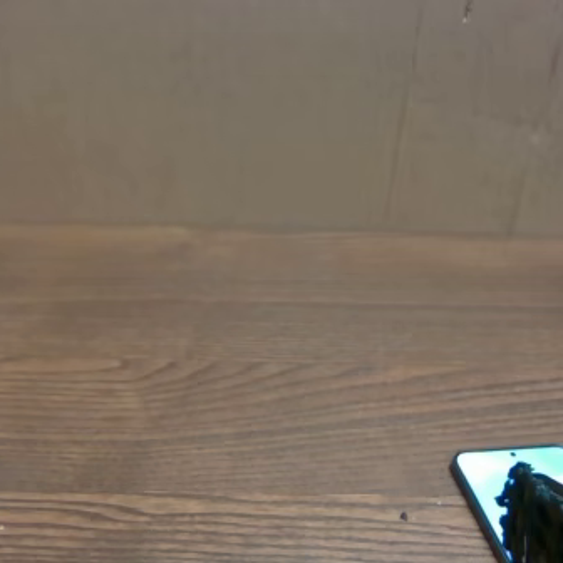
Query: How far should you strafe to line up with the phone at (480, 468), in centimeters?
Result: Right by 13.1 centimeters.
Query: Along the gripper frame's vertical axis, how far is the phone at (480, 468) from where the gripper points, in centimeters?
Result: Down by 15.1 centimeters.
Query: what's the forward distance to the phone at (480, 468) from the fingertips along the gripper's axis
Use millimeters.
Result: 168 millimeters.
